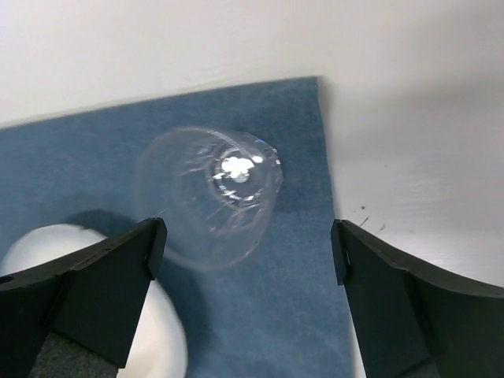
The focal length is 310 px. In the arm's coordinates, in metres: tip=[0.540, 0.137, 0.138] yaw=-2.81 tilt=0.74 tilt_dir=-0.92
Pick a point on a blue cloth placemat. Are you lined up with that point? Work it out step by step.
Blue cloth placemat: pixel (268, 316)
Where the gripper would land if lowered vertically: (288, 188)
Gap right in the image ≈ -0.017 m
Gap up in the image ≈ -0.120 m
Image right, in the arm's axes = (cos(yaw), sin(yaw)) = (cos(-2.81), sin(-2.81)) = (-0.946, -0.326)
Image up, in the arm's axes = (-sin(yaw), cos(yaw)) = (0.326, -0.946)
Move = gap right · image right + gap up · image up = -0.017 · (-0.946, -0.326) + (-0.120) · (0.326, -0.946) = (-0.023, 0.119) m
New position = tip + move = (0.540, 0.137) + (-0.023, 0.119) = (0.517, 0.256) m
Distance to move = √((-0.023)² + 0.119²) = 0.121 m
Lined up (within 0.02 m)? 0.121 ≥ 0.02, so no
